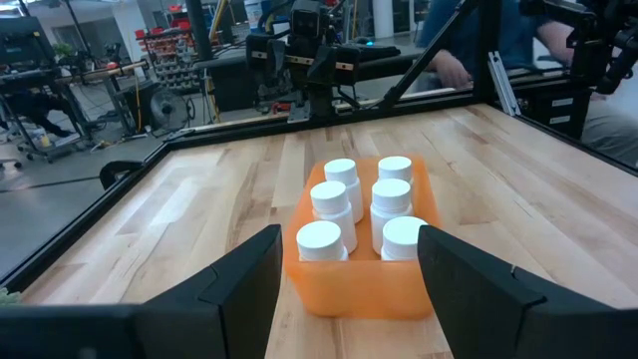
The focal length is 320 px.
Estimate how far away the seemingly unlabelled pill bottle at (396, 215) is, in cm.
29.7
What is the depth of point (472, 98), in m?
0.720
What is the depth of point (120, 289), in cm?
34.2
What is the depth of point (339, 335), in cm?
26.1
